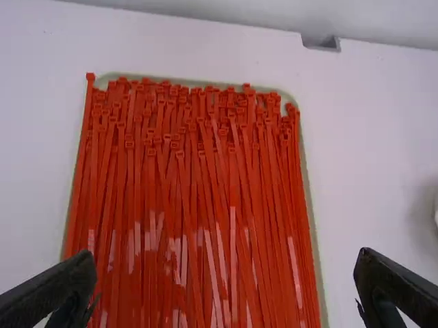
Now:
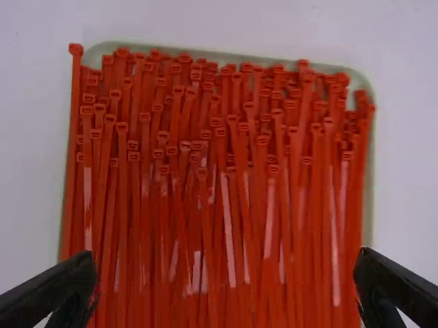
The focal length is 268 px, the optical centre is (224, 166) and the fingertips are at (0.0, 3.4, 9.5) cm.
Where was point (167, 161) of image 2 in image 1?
[154, 147]
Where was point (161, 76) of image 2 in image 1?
[149, 94]
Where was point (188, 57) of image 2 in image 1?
[168, 83]
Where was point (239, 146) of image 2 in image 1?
[206, 137]
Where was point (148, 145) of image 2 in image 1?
[140, 139]
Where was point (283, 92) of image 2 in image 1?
[235, 104]
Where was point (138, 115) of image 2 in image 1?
[133, 118]
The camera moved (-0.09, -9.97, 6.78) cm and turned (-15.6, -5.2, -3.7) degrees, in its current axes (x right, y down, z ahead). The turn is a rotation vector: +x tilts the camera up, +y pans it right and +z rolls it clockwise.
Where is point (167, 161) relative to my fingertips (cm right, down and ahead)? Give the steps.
Same point in image 1: (154, 147)
Lens distortion: small
Corrected for the turn = (154, 147) rotated by (15.6, 5.2, 3.7) degrees = (180, 67)
Parallax in y = 67 − 161 = -94 px
Pixels from centre = 67 − 166 = -99 px
Depth = (focal length × move down − pixels from centre × move ahead) / parallax = (268 × (-9.97) − (-99) × 6.78) / (-94) = (-2671.96 − (-671.22)) / (-94) = -2000.74 / (-94) = 21.3 cm
Right of the camera = (x − centre x) × depth / focal length = (167 − 224) × 21.3 / 268 = -4.5 cm
Down from the camera = (y − centre y) × depth / focal length = (161 − 166) × 21.3 / 268 = -0.4 cm
From the fingertips = (right, down, depth) − fingertips = (-4.5, -0.4, 21.3) − (0.0, 3.4, 9.5) = (-4.5, -3.8, 11.8) cm
Would closing now pinch that exact spot? no
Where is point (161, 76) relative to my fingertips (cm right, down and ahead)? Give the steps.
Same point in image 1: (149, 94)
Lens distortion: small
Corrected for the turn = (149, 94) rotated by (15.6, 5.2, 3.7) degrees = (175, 5)
Parallax in y = 5 − 76 = -71 px
Pixels from centre = 5 − 166 = -161 px
Depth = (focal length × move down − pixels from centre × move ahead) / parallax = (268 × (-9.97) − (-161) × 6.78) / (-71) = (-2671.96 − (-1091.58)) / (-71) = -1580.38 / (-71) = 22.3 cm
Right of the camera = (x − centre x) × depth / focal length = (161 − 224) × 22.3 / 268 = -5.2 cm
Down from the camera = (y − centre y) × depth / focal length = (76 − 166) × 22.3 / 268 = -7.5 cm
From the fingertips = (right, down, depth) − fingertips = (-5.2, -7.5, 22.3) − (0.0, 3.4, 9.5) = (-5.2, -10.9, 12.8) cm
Would closing now pinch that exact spot? no
